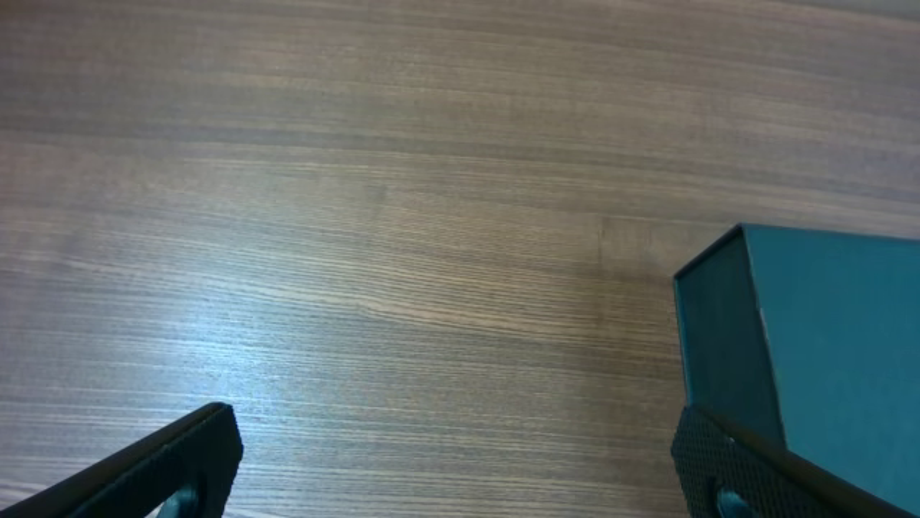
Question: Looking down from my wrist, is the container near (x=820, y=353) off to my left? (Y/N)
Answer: N

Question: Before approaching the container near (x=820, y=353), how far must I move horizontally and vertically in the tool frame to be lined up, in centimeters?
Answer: 18.0 cm right and 7.1 cm down

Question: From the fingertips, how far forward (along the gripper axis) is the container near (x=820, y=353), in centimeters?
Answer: 11.7 cm

